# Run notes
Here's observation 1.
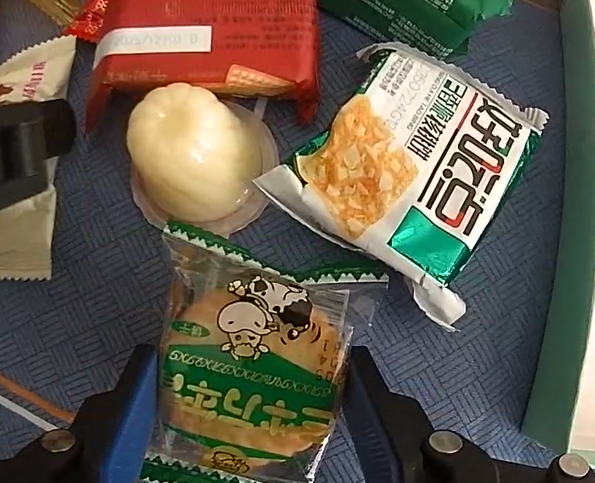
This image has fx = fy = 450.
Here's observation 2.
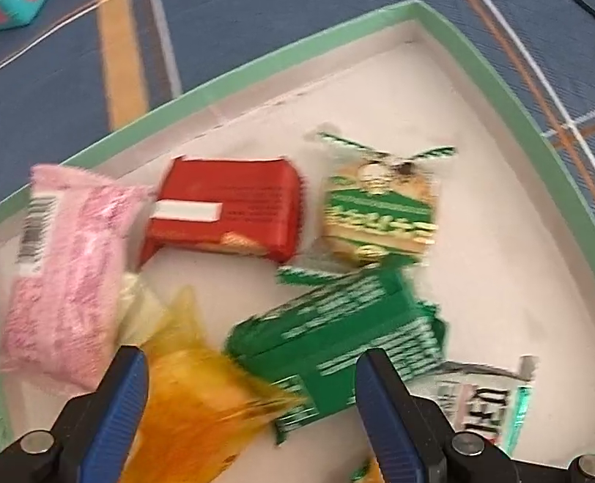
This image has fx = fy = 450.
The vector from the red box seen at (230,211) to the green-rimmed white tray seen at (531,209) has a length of 139 mm.
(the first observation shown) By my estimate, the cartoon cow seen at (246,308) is 105 mm from the camera.
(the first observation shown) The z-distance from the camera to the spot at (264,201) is 134 mm.
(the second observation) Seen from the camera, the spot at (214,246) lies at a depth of 190 mm.
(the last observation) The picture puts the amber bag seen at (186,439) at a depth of 143 mm.
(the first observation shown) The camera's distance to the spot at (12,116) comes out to 68 mm.
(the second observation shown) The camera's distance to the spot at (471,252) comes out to 191 mm.
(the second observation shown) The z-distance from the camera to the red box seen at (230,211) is 188 mm.
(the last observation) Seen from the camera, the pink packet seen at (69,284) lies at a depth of 163 mm.
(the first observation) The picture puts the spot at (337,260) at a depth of 133 mm.
